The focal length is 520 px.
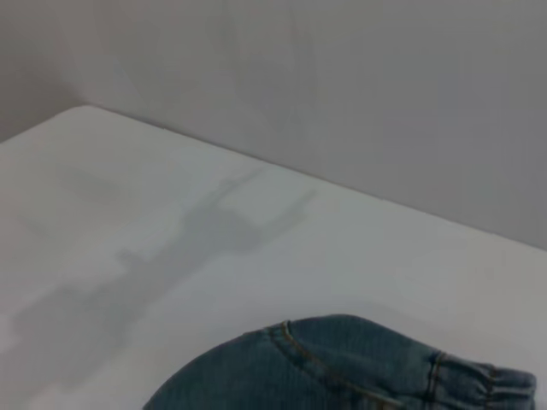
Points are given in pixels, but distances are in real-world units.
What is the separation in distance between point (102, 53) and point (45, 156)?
0.134 m

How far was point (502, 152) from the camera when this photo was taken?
314mm

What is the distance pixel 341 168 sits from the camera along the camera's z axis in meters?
0.423

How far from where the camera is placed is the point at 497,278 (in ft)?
1.087

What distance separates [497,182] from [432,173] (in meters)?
0.045

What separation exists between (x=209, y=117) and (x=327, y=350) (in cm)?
30.6

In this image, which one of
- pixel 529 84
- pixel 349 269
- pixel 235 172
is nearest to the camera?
pixel 529 84

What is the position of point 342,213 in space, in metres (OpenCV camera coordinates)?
(0.050, 0.006, 0.412)

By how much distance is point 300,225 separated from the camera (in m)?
0.410

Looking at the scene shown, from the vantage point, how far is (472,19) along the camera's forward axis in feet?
0.905

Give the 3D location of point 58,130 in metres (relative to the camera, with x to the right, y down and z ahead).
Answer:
(-0.272, -0.094, 0.645)

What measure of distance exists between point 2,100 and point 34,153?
331 millimetres

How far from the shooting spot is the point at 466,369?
0.815 feet

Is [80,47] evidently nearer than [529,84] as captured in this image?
No

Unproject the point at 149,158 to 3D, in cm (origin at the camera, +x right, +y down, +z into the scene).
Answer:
(-13.5, -5.0, 54.4)

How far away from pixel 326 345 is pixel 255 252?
13.9 centimetres

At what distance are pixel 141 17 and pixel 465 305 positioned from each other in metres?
0.372

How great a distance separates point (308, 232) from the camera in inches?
15.76

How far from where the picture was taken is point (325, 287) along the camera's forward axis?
352 millimetres

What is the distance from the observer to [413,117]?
0.342 metres

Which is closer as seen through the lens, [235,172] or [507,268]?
[507,268]

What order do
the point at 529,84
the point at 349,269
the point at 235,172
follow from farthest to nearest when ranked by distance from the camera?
the point at 235,172, the point at 349,269, the point at 529,84

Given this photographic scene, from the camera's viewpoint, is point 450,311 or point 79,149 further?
point 79,149
